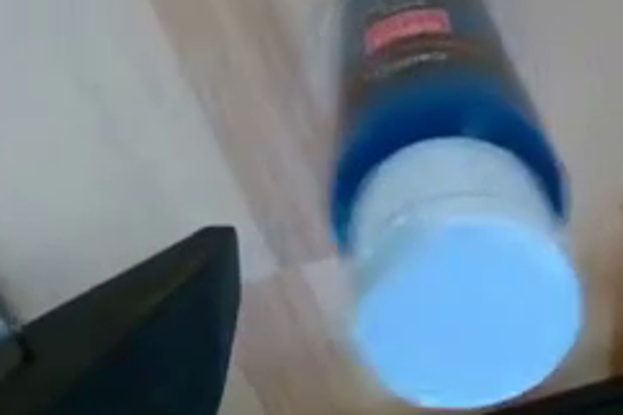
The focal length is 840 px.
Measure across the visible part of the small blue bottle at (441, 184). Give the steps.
Physical span: about 3.2 cm
Edge pixels: (330, 200), (559, 169)
Span in the image = sqrt((559 - 330)^2 + (200 - 169)^2) = 231 px
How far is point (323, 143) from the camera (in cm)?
19.4
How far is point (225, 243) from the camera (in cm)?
10.0
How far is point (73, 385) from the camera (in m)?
0.065
